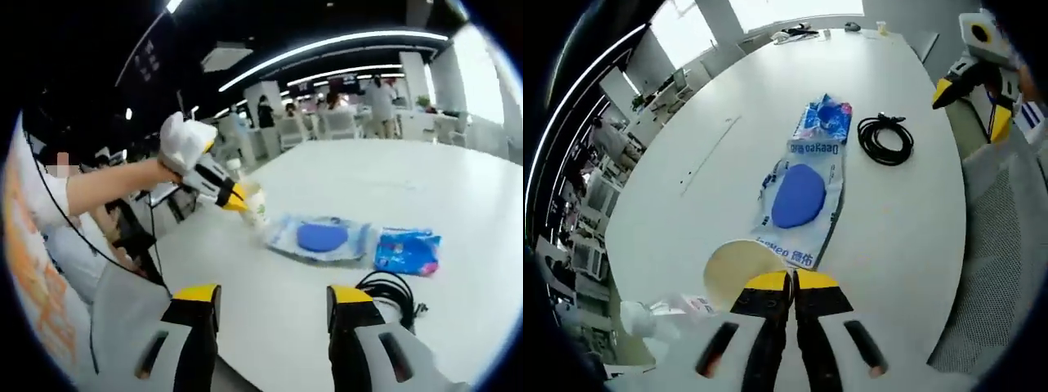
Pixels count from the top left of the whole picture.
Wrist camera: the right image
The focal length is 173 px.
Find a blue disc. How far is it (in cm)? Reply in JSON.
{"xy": [799, 196], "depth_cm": 26.1}
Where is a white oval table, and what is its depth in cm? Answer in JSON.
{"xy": [689, 212], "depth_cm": 32.6}
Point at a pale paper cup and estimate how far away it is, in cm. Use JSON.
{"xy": [739, 270], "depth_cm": 11.2}
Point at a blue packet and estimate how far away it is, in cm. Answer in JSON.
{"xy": [826, 118], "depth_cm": 33.1}
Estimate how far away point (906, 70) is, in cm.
40.2
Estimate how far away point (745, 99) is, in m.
0.51
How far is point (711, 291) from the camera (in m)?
0.11
